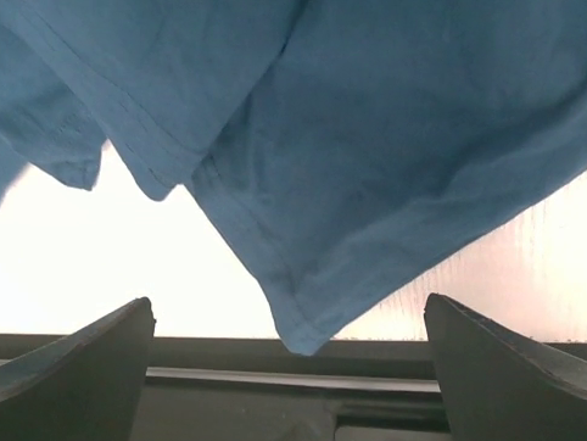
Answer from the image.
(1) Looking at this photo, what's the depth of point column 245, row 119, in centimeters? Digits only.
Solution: 21.6
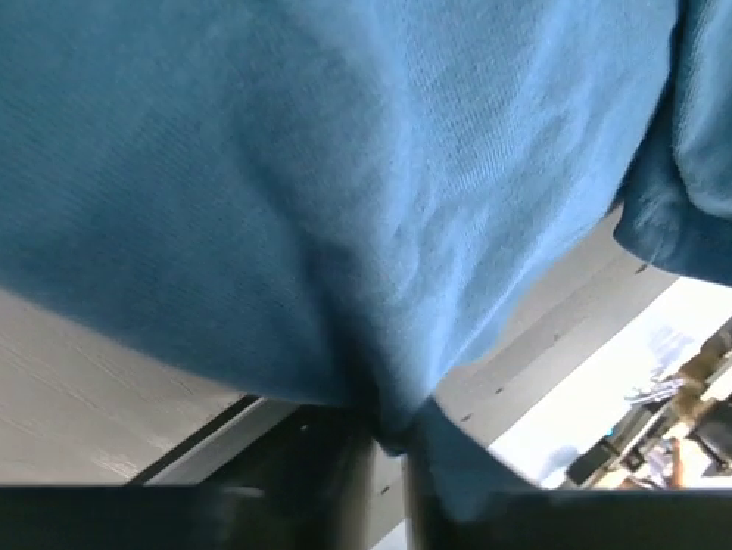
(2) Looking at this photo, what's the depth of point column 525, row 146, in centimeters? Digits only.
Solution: 10.2
